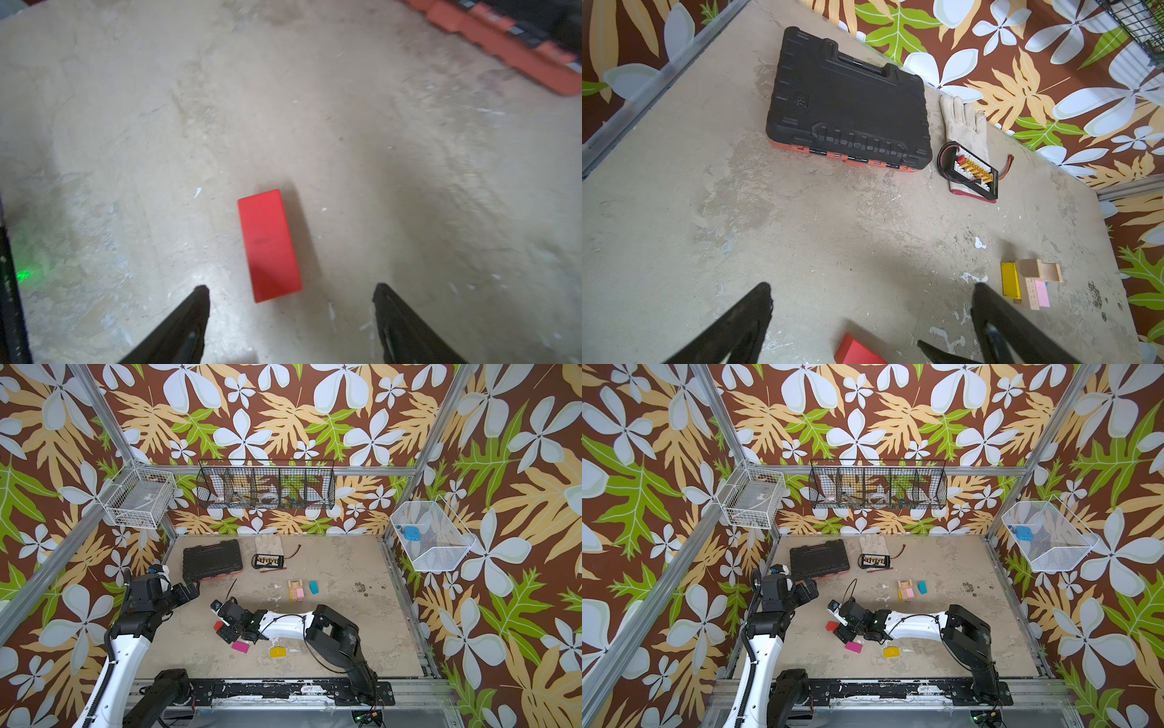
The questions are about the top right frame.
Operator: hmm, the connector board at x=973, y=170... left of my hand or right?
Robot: right
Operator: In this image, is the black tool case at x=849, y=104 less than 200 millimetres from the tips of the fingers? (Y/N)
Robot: N.
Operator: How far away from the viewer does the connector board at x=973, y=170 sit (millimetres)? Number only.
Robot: 423
